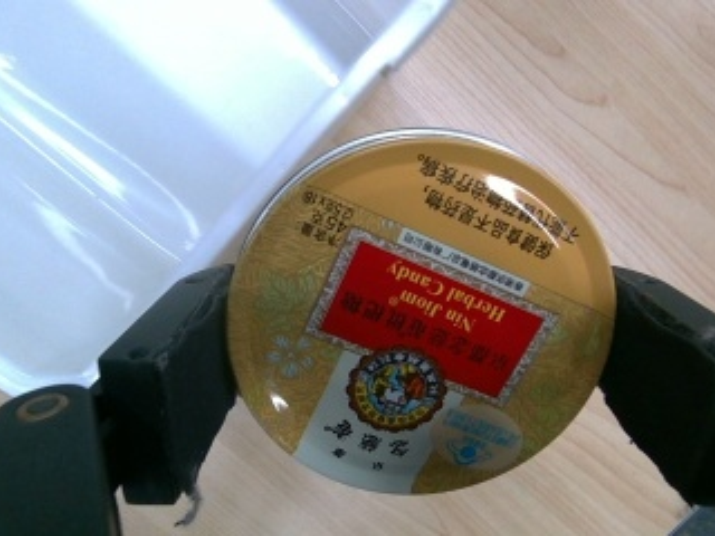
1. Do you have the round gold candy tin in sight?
Yes.
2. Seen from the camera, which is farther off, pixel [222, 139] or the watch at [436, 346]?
Not in this picture.
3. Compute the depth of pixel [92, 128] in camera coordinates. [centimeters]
23.3
